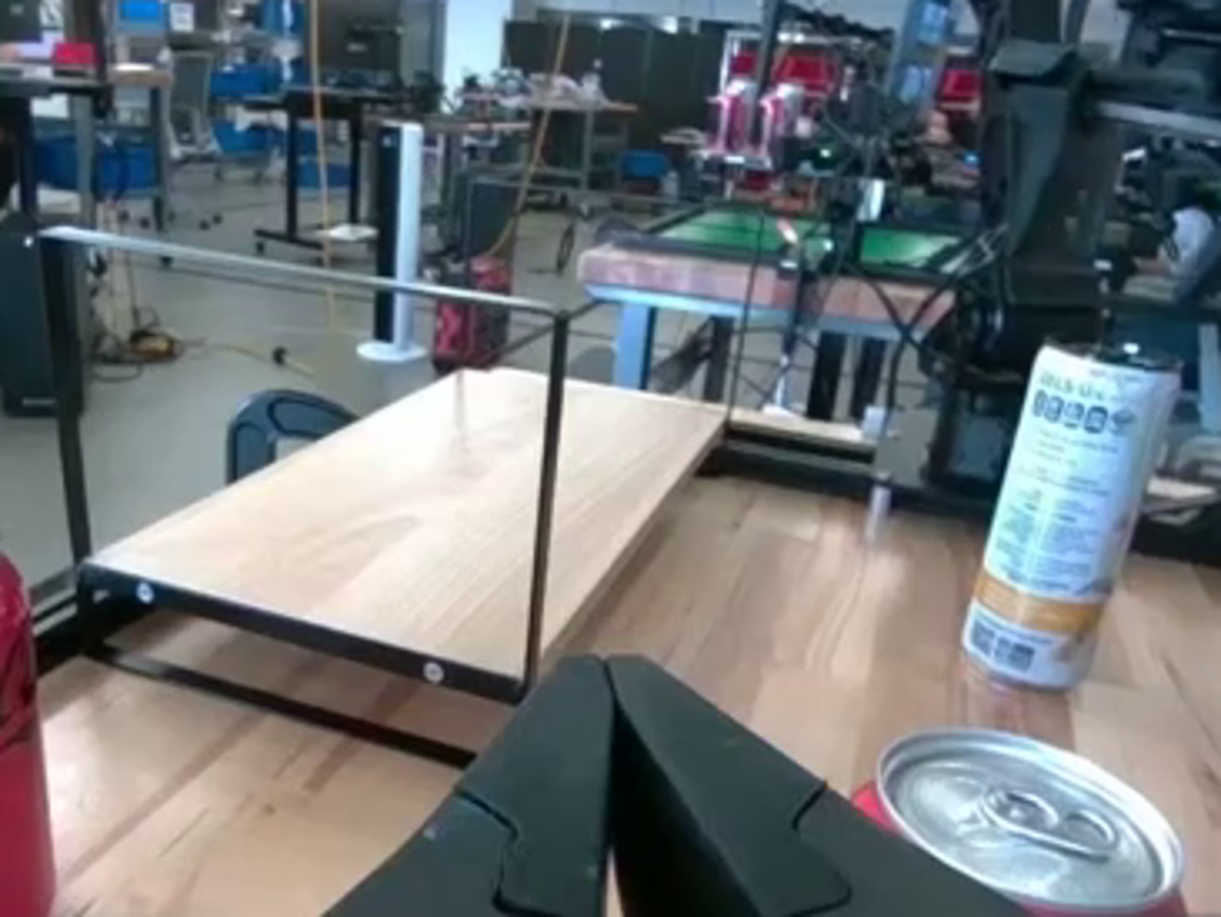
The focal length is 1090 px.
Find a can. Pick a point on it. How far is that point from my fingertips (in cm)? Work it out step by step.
Where the fingertips would meet: at (610, 709), depth ≈ 11.0 cm
Can: at (1065, 511), depth ≈ 48.0 cm
Forward = object depth - fingertip depth = 48.0 - 11.0 = 37.0 cm
Right of the fingertips ≈ 23.8 cm
Down from the fingertips ≈ -2.3 cm
Distance = √(forward² + right² + down²) = √(37.0² + 23.8² + (-2.3)²) = 44.1 cm
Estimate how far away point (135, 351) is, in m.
3.88
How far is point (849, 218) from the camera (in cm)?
187.4
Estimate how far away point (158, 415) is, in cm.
330.3
